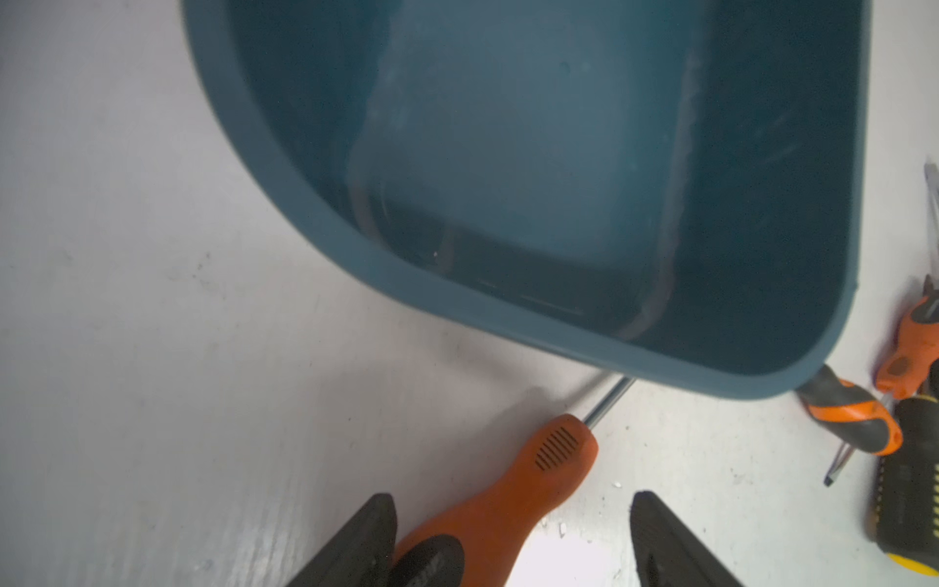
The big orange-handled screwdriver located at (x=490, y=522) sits 0.019 meters from the gripper's fingertips.
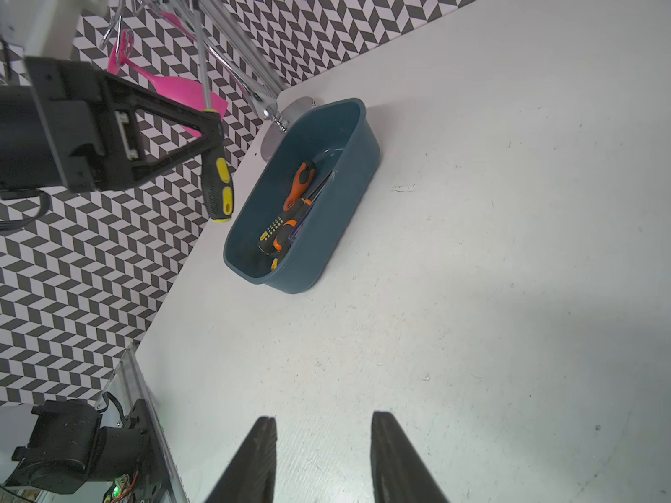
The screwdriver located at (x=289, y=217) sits 0.316 meters from the gripper's fingertips.
